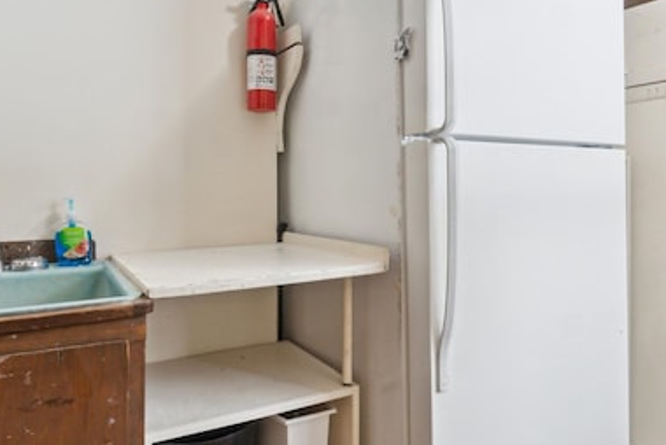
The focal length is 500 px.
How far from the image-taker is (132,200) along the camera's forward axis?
153 centimetres

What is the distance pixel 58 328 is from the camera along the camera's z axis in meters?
0.90

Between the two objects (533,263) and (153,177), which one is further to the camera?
(153,177)

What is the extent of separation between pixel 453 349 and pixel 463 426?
0.61ft

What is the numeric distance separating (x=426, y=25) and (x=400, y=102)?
181 millimetres

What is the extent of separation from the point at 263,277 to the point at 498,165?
0.62m

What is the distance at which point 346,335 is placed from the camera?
4.38 ft

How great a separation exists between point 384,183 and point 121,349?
694 millimetres

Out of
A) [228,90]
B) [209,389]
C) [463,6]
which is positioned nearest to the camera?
[463,6]

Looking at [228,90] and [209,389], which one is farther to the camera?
[228,90]

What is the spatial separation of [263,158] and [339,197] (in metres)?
0.40

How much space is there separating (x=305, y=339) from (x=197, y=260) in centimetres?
50

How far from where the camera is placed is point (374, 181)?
1289 millimetres

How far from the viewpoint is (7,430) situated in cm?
88

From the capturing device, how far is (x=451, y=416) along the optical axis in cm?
114

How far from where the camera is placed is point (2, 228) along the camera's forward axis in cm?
137

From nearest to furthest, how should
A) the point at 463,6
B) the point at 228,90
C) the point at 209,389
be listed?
the point at 463,6 → the point at 209,389 → the point at 228,90

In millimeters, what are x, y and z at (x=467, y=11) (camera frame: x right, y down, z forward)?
(314, -493, 1139)

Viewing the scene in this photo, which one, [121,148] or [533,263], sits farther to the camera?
[121,148]

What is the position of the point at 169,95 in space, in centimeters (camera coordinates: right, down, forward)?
(-51, -40, 157)

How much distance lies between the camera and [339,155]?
144 centimetres

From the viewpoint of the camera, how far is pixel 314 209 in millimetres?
1608

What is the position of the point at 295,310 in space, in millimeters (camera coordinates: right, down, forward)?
(-127, 303, 1725)
